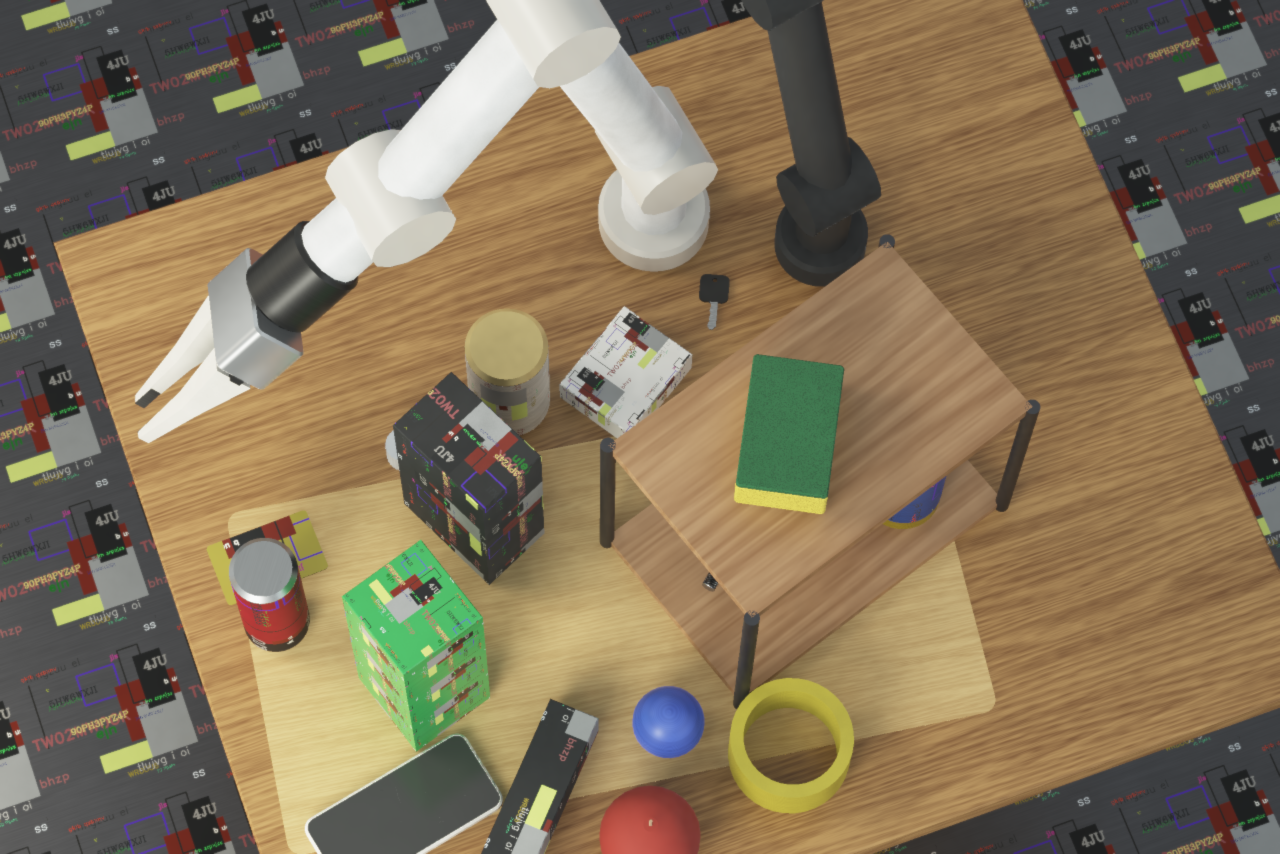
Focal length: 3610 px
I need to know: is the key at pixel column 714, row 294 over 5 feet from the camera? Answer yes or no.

Yes.

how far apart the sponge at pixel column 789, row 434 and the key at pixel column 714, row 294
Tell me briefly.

roughly 1.1 feet

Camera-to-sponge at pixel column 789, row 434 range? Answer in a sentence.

It's roughly 8.8 feet from the lens.

